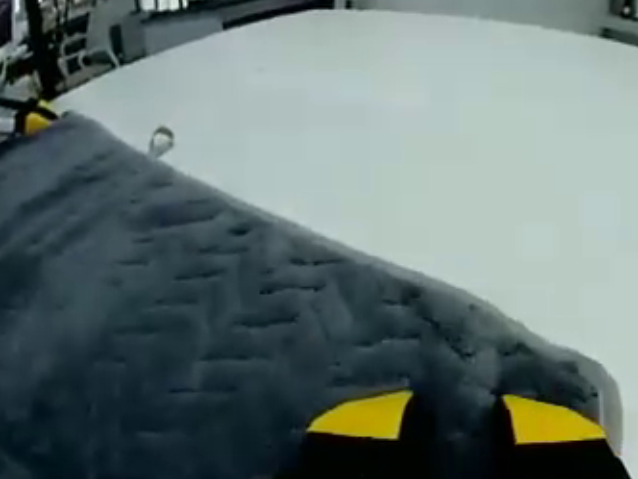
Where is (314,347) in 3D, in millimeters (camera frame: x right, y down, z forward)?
(-3, 35, 132)

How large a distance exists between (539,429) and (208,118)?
0.373 m

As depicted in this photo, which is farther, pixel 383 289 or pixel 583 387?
pixel 383 289

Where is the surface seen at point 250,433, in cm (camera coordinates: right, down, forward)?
(-2.3, 5.5, 10.9)

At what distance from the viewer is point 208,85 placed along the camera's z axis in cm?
48.4

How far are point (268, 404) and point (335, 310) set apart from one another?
0.140 ft

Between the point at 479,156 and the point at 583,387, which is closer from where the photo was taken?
the point at 583,387

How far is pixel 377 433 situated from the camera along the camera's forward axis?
0.089m

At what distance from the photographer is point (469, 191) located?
215 mm

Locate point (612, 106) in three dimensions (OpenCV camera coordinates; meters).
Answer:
(0.271, -0.128, 0.297)

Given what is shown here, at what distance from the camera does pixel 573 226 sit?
17.7 centimetres

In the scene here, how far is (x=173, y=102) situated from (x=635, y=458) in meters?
0.507

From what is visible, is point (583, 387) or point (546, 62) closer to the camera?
point (583, 387)

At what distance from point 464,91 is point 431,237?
230 millimetres

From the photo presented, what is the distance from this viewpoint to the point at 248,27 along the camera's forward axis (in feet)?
2.958

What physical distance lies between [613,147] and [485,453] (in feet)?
0.844

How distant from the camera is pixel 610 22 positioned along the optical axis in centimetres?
130.1

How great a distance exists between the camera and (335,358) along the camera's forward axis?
0.417 ft

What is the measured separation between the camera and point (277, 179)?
256mm

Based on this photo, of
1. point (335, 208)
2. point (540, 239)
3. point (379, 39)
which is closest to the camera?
point (540, 239)

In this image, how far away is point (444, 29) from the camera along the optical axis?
0.637m

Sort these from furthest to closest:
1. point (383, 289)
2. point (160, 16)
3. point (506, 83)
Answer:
point (160, 16), point (506, 83), point (383, 289)
